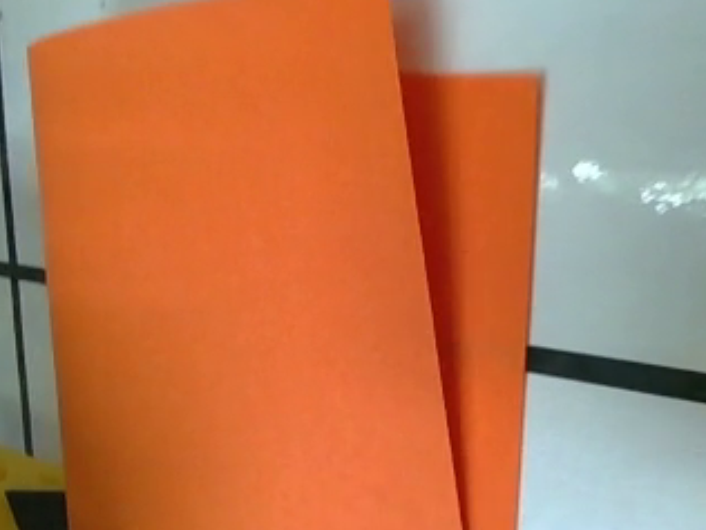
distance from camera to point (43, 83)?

16 centimetres.

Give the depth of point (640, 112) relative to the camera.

11 centimetres.

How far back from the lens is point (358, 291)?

13 centimetres.

